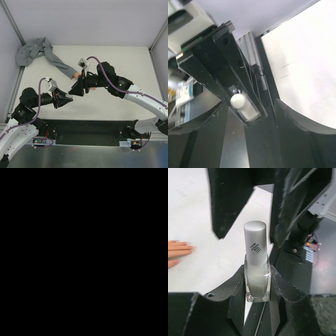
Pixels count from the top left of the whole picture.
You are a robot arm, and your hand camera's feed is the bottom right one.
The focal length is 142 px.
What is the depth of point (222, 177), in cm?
9.9
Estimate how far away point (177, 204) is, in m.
0.540
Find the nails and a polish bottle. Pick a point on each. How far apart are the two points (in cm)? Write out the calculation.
Nails: pixel (188, 243), depth ≈ 45.4 cm
Polish bottle: pixel (258, 276), depth ≈ 11.6 cm
Gap in the image plane ≈ 23.5 cm
Depth gap = 45.4 − 11.6 = 33.8 cm
Distance = √(gap in the image plane² + depth gap²) = √(23.5² + 33.8²) = 41.2 cm
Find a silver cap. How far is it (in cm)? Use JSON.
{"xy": [255, 239], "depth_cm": 9.8}
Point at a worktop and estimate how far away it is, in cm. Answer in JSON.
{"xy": [180, 199], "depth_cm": 55.7}
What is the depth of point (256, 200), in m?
0.686
